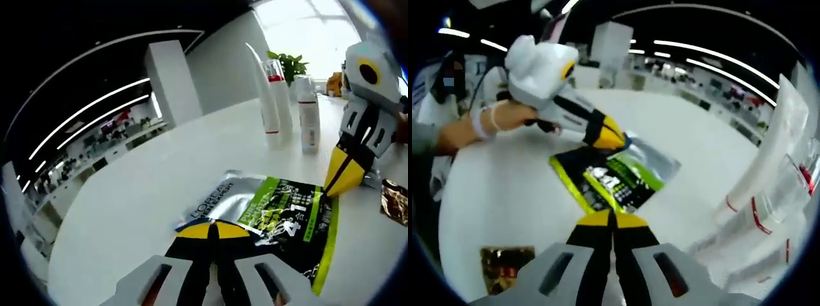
**does the white bottle at column 308, row 115 sit further than 0.36 meters away from the lens**
Nope

**How far is the white round table at column 140, row 204 from me, looking through this camera? I need it in metres. Tell me briefly.**
Approximately 0.197 meters.

**distance from camera to the flat sachet at column 274, row 220? I need it in metres. Tell me briefly.**
The camera is 0.103 meters from the flat sachet at column 274, row 220.

**Looking at this photo, what's the depth of pixel column 118, row 108? I need it in metres. Tell me briefly.**
About 3.815 meters.

**Taking depth into account, what's the distance between the flat sachet at column 274, row 220 and the white bottle at column 308, row 115? I need it in metres. Tell me briefly.**
About 0.154 meters, straight-line.

**Would you say pixel column 244, row 56 lies more than 1.2 meters from where the camera is?**
Yep

